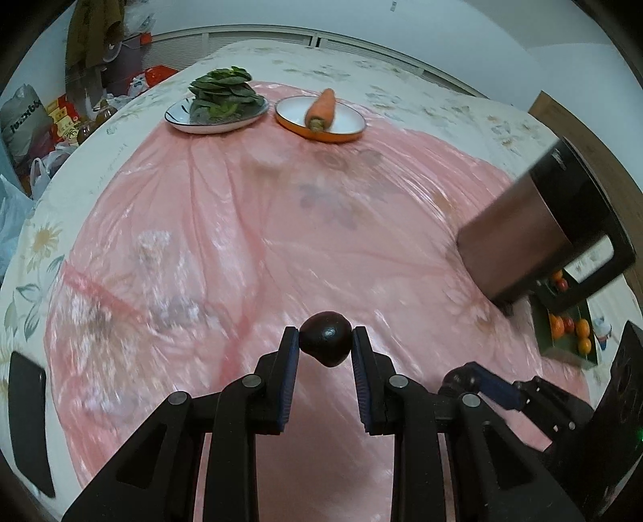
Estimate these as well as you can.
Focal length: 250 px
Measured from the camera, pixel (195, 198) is 0.238 meters away.
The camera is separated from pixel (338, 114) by 0.418 meters.
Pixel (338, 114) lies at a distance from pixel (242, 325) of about 0.432 meters.
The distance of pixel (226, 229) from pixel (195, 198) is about 0.060 meters.
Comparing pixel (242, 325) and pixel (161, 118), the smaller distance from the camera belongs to pixel (242, 325).
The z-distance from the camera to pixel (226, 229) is 0.229 meters.
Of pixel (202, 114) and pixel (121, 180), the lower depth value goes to pixel (121, 180).
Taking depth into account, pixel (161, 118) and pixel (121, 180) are 0.198 meters apart.
